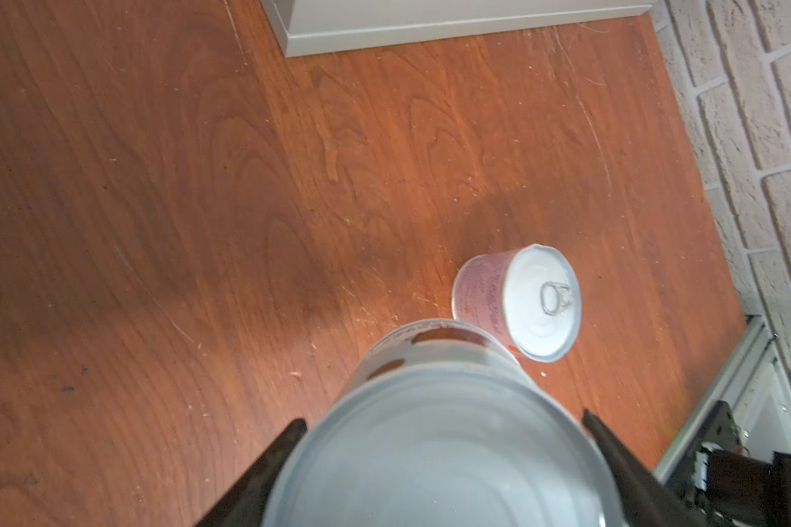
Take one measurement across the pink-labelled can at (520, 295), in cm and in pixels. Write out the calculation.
Physical size: about 9.5 cm
Edges: (458, 273), (580, 316)
Size in pixels = sqrt((580 - 458)^2 + (316 - 273)^2) = 129 px
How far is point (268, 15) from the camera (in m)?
0.22
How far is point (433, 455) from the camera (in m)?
0.07
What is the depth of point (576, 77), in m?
0.41
